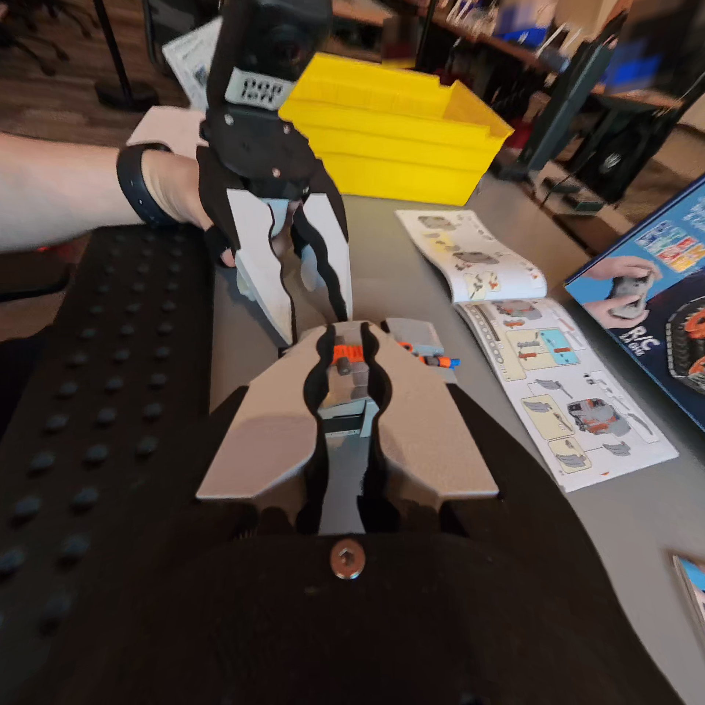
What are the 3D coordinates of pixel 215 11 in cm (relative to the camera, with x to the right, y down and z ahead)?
(-58.0, -144.4, 125.2)

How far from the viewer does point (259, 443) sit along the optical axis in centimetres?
7.5

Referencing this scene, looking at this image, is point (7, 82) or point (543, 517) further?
point (7, 82)

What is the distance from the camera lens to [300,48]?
0.510 ft

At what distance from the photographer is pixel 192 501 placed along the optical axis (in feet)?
0.207

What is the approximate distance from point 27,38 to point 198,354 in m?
4.188

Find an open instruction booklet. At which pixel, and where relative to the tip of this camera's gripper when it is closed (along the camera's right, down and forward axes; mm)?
[553, 381], offset (184, 40, 115)

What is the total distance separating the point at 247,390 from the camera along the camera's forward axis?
93 mm

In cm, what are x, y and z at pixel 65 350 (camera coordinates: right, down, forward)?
(-18.4, -0.2, 19.0)

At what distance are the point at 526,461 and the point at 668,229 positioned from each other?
34.0 centimetres

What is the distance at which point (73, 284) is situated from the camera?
0.729 feet

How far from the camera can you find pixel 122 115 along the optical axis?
1967 mm

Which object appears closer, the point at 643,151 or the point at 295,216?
the point at 295,216

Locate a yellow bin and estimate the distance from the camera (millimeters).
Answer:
(400,152), 372 millimeters

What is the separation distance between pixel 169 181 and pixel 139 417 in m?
0.187

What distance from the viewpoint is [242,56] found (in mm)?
156

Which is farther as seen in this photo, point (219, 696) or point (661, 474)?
point (661, 474)

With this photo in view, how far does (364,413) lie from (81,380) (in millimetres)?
173

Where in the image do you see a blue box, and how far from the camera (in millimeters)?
(656, 324), 265 millimeters

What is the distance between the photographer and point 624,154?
1924 mm
